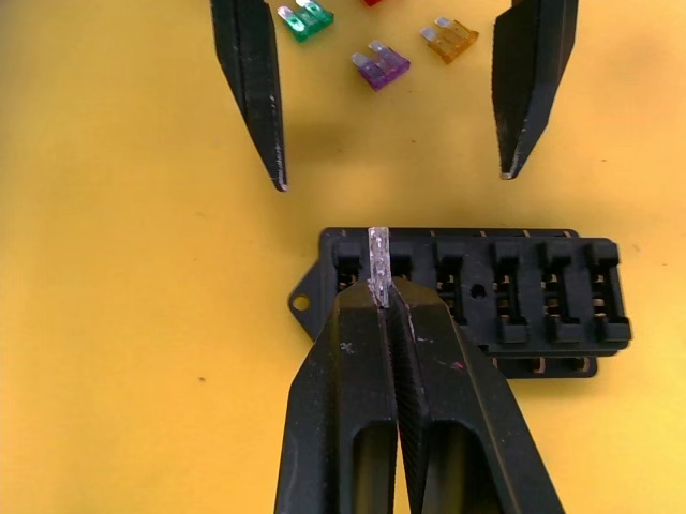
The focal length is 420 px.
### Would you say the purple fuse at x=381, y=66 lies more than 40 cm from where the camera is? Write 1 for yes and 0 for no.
0

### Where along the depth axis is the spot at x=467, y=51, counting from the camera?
17.7 cm

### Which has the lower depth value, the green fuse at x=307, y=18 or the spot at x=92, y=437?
The spot at x=92, y=437

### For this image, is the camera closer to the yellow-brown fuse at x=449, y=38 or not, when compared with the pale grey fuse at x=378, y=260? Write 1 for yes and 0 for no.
0

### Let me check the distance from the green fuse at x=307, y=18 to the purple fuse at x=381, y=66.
3.8 cm

